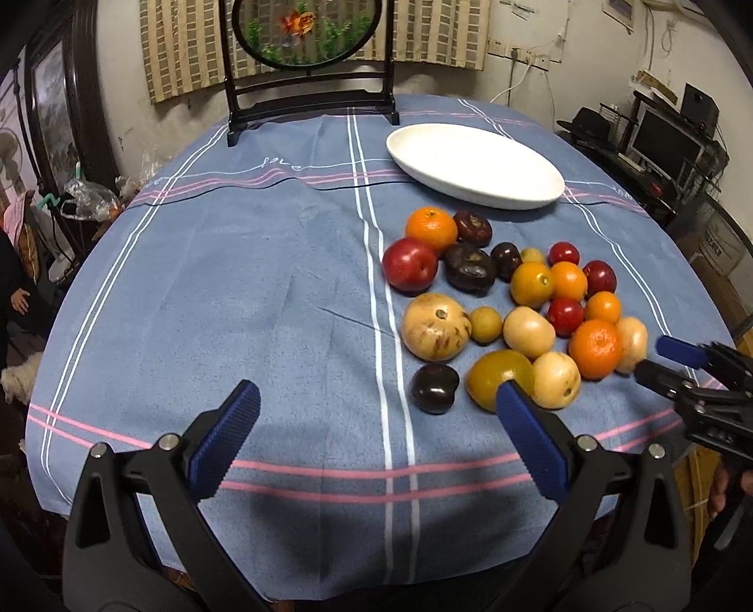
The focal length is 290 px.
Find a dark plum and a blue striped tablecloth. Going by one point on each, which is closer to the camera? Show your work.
Dark plum: pixel (433, 386), depth ≈ 15.5 cm
Blue striped tablecloth: pixel (235, 292), depth ≈ 22.0 cm
Compare the depths: 15.5 < 22.0
Closer: dark plum
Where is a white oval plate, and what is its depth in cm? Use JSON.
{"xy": [476, 165], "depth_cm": 37.8}
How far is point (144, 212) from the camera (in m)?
0.302
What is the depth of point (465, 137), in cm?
41.9
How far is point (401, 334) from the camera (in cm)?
19.9
